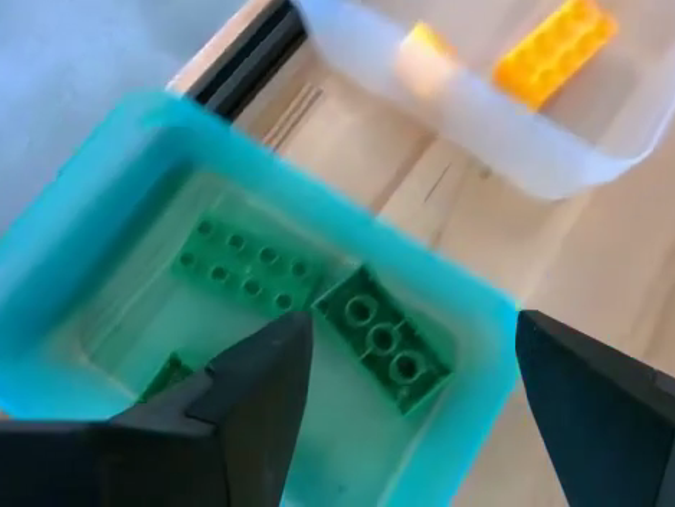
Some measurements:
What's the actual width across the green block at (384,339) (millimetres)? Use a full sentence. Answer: Edge to edge, the green block at (384,339) spans 28 millimetres.
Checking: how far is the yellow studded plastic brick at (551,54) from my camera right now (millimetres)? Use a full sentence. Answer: The distance between the lens and the yellow studded plastic brick at (551,54) is 247 millimetres.
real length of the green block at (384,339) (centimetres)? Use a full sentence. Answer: At its longest, the green block at (384,339) measures roughly 6.4 centimetres.
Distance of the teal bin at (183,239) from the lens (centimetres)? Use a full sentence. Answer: From the lens, the teal bin at (183,239) is about 23.7 centimetres away.
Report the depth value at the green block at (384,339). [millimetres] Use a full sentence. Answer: The camera is separated from the green block at (384,339) by 211 millimetres.
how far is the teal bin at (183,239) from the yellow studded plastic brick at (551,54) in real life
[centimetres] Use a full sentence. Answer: The segment joining the yellow studded plastic brick at (551,54) and the teal bin at (183,239) has a length of 21.7 centimetres.
